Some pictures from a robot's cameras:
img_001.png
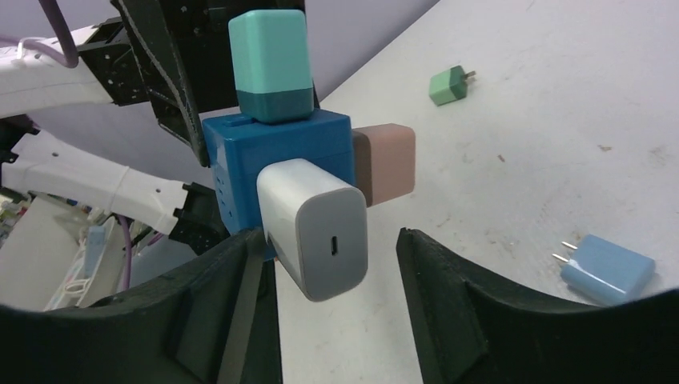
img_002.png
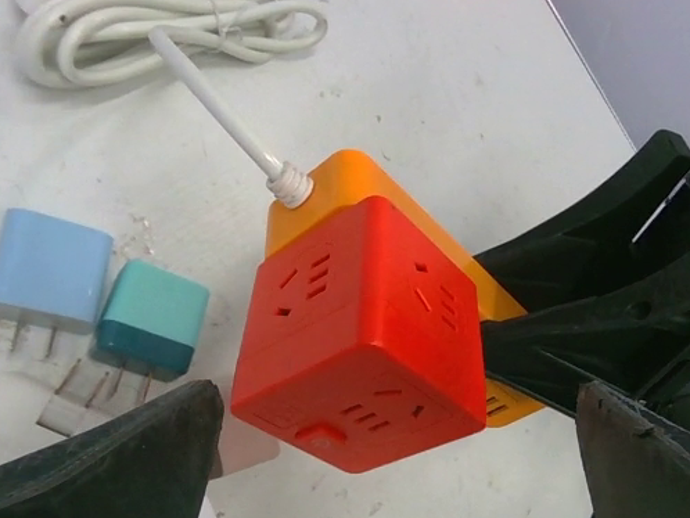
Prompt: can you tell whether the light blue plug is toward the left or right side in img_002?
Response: left

